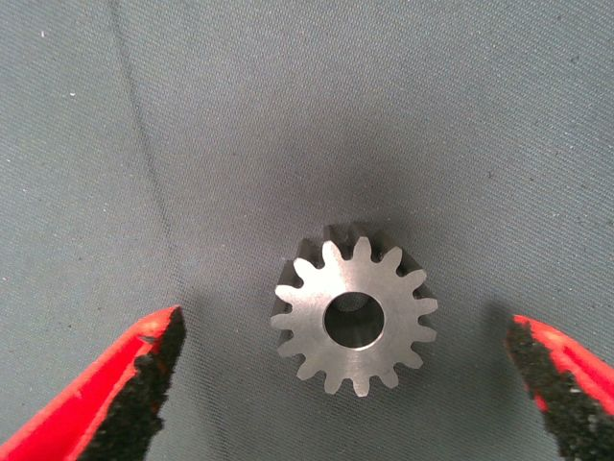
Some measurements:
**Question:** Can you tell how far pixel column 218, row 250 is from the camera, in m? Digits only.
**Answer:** 0.119

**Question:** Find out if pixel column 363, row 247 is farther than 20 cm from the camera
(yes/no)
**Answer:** No

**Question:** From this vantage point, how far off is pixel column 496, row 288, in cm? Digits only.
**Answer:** 11.9

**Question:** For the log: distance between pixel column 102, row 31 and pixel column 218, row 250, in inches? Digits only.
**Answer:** 2.8

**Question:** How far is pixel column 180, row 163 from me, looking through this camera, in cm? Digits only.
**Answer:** 11.4

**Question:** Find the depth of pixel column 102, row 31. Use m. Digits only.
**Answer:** 0.107

